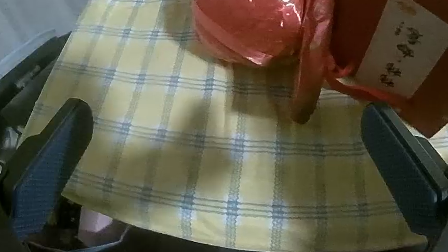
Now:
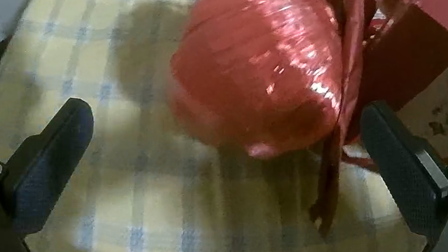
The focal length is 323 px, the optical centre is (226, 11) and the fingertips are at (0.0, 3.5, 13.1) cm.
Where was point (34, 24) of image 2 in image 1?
out of view
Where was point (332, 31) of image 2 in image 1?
out of view
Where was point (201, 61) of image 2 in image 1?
out of view
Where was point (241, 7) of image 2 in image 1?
out of view
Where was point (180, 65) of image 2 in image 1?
out of view
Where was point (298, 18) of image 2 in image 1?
out of view
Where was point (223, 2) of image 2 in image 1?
out of view
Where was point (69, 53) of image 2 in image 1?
[130, 11]
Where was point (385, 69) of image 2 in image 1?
[357, 4]
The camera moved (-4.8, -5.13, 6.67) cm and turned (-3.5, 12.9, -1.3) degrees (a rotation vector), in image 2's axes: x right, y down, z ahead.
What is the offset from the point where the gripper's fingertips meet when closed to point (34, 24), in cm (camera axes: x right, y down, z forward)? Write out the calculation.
Same point in image 1: out of view, so can't triangulate
Depth ≈ 22.3 cm
Right of the camera ≈ -15.2 cm
Down from the camera ≈ 1.0 cm
From the fingertips = (right, down, depth) - fingertips = (-15.2, 1.0, 22.3) - (0.0, 3.5, 13.1) = (-15.2, -2.5, 9.2) cm
Would the fingertips close on that exact spot? no
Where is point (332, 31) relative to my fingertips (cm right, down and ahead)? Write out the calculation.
Same point in image 1: out of view, so can't triangulate
Depth ≈ 14.4 cm
Right of the camera ≈ 5.0 cm
Down from the camera ≈ 0.9 cm
From the fingertips = (right, down, depth) - fingertips = (5.0, 0.9, 14.4) - (0.0, 3.5, 13.1) = (5.0, -2.6, 1.3) cm
Would the fingertips close on that exact spot? no
